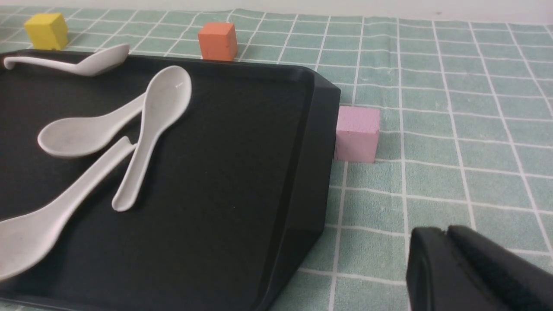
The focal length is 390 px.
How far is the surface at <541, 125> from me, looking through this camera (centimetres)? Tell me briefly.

Close to 36.5 cm.

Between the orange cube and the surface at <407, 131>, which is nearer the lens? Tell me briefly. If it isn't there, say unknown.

The surface at <407, 131> is closest.

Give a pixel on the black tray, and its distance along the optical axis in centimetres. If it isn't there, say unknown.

<242, 182>, 32.0 cm

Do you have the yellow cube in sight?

Yes

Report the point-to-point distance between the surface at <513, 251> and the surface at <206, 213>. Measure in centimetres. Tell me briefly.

Close to 21.8 cm.

